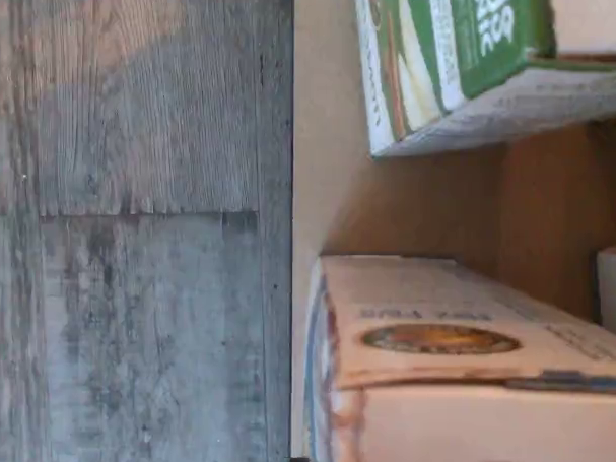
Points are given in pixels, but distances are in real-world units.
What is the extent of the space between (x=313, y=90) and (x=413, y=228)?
0.081 metres

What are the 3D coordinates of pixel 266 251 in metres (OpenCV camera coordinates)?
(-0.025, 0.012, 0.373)

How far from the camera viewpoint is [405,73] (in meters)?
0.173

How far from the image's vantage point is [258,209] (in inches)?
14.64

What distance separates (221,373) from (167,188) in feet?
0.385

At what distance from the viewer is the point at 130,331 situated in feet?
1.238

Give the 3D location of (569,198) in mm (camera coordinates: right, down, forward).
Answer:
(124, -15, 289)

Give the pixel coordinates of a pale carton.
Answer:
(467, 343)

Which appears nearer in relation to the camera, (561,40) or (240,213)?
(561,40)

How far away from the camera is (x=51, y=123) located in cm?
37.4

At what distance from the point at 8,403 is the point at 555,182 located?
1.119 ft

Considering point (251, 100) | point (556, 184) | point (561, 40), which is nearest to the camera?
point (561, 40)

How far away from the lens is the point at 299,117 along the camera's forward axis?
0.292 meters

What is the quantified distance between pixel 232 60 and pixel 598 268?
0.232 meters

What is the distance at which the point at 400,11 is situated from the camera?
16.8 centimetres

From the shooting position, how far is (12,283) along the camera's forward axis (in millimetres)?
379

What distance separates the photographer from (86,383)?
37.9 cm

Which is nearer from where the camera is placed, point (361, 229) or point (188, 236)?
point (361, 229)

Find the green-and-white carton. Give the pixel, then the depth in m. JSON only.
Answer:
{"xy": [446, 58], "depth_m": 0.129}
